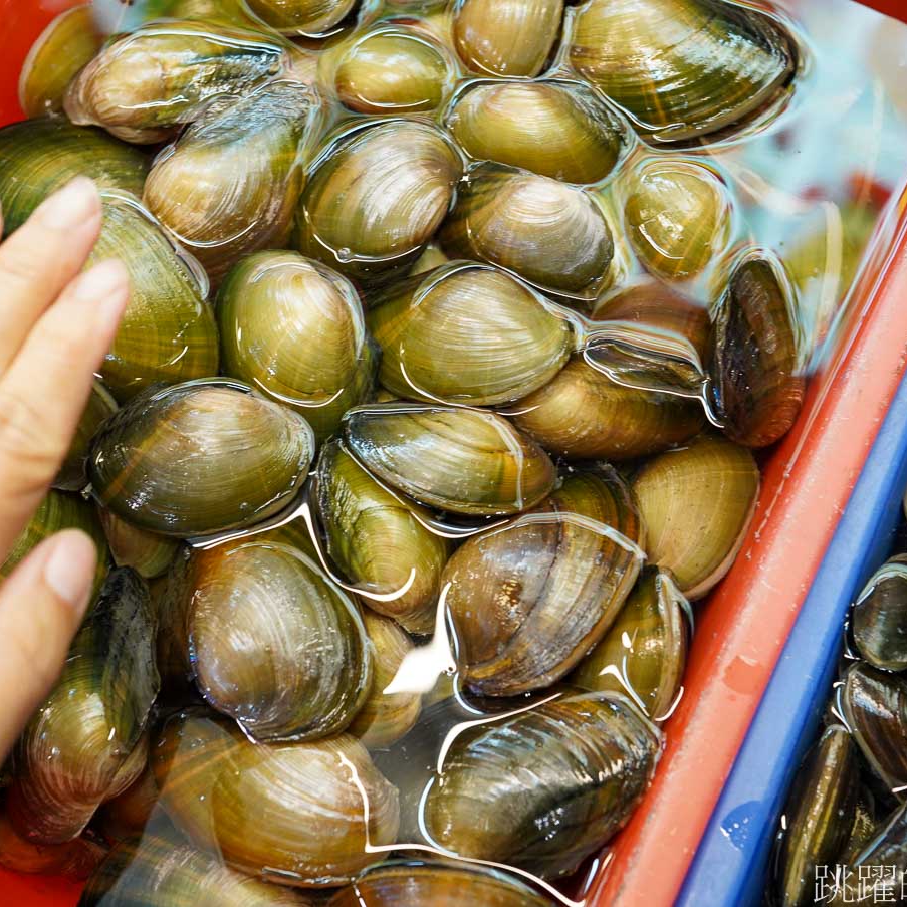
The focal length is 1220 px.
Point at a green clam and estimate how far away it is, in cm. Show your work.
Location: (200, 458)
Edge pixels: (89, 470), (313, 446)
Size in the image = sqrt((313 - 89)**2 + (470 - 446)**2) = 225 px
Real size ~ 5.8 cm
Depth = focal length * real size / size in the image = 1220 * 5.8 / 225 = 31.4 cm
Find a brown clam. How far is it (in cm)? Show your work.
Location: (274, 801)
Edge pixels: (152, 760), (393, 840)
Size in the image = sqrt((393 - 152)**2 + (840 - 760)**2) = 254 px
Real size ~ 6.3 cm
Depth = focal length * real size / size in the image = 1220 * 6.3 / 254 = 30.3 cm
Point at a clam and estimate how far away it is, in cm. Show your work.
Location: (90, 718)
Edge pixels: (39, 841), (144, 583)
Size in the image = sqrt((144 - 39)**2 + (841 - 583)**2) = 279 px
Real size ~ 6.8 cm
Depth = focal length * real size / size in the image = 1220 * 6.8 / 279 = 29.7 cm
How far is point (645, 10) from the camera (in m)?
0.37
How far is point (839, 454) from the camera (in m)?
0.31
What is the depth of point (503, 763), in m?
0.30
